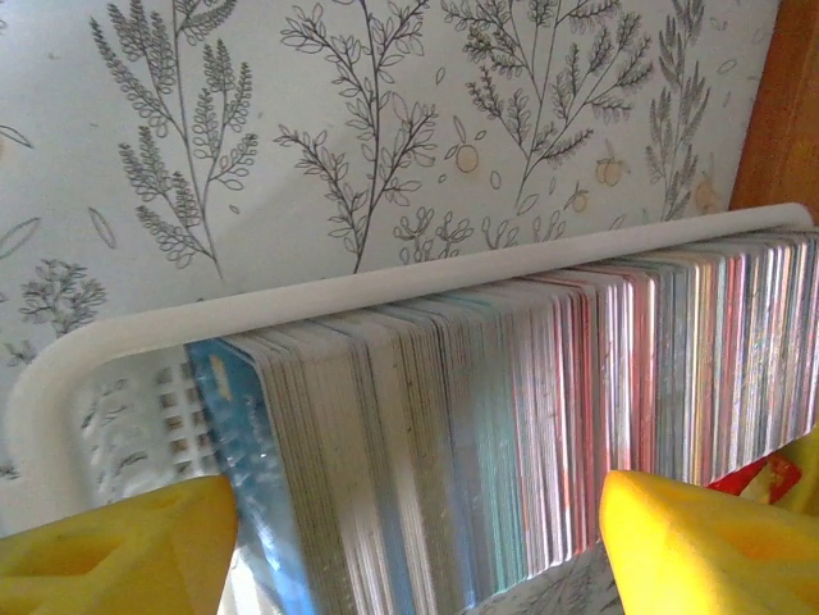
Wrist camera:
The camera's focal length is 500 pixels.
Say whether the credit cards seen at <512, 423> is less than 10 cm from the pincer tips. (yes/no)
yes
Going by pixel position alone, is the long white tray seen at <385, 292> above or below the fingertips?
above
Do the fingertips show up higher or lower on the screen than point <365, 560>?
higher
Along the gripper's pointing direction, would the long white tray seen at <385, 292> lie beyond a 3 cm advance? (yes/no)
yes
